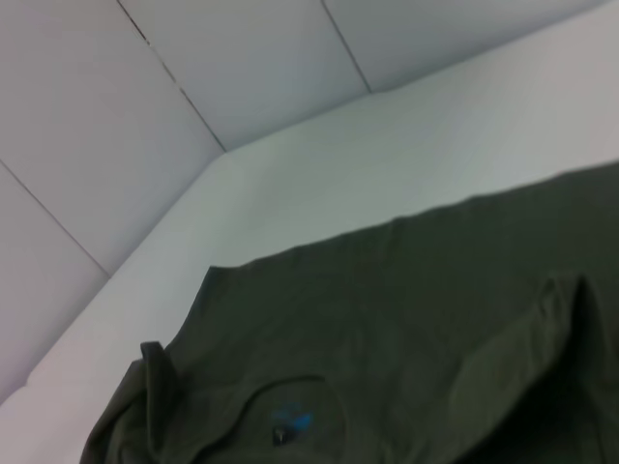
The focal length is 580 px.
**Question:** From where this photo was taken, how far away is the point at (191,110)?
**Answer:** Its depth is about 118.5 cm.

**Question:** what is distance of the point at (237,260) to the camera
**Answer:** Maybe 76.1 cm.

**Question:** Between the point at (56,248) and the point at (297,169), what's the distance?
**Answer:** Straight line: 41.1 cm.

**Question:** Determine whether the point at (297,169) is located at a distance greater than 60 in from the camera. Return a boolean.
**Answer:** False

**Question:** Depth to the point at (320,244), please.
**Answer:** I'd say 66.8 cm.

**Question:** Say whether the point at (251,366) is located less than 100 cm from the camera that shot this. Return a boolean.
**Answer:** True

